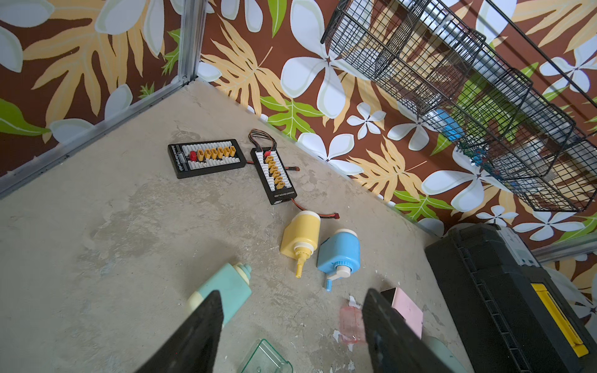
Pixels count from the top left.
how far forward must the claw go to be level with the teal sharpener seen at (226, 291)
Roughly 117 millimeters.

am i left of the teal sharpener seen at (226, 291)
Nope

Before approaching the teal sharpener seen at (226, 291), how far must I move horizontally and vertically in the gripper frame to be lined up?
89 millimeters to the left and 147 millimeters down.

